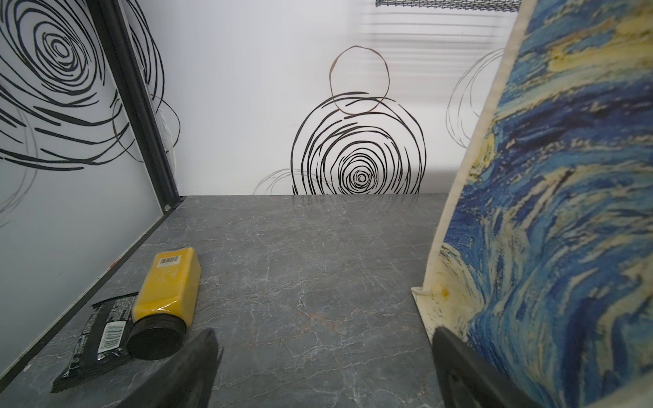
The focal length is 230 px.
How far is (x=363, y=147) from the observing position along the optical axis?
1.683 ft

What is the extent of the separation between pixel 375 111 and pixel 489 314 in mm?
411

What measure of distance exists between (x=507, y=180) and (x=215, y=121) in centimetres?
50.0

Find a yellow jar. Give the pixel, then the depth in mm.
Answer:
[169,283], 233 mm

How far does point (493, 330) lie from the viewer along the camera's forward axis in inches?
6.40

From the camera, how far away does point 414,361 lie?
8.48 inches

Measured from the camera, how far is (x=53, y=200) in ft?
0.96

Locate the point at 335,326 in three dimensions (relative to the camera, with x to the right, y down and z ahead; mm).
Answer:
(12, 120, 243)

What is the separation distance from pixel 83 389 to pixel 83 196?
257 mm

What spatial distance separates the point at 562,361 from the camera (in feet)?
0.37

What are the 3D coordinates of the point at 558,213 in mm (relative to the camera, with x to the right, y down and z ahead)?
(126, 3, 122)

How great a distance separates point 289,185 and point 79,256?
35.8cm

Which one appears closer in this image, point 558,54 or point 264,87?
point 558,54

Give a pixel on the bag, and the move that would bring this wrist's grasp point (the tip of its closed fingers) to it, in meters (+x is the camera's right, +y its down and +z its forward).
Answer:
[565, 211], offset (0.126, -0.048, 0.024)

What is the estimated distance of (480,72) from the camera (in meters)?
0.46

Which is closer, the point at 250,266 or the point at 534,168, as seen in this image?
the point at 534,168

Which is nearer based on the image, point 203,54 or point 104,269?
point 104,269

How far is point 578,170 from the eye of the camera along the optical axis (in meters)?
0.11

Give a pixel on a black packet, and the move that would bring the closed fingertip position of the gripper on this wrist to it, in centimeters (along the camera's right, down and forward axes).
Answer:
(99,339), offset (-20.5, 6.3, 11.2)

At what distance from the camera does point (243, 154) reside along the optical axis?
50.5 cm
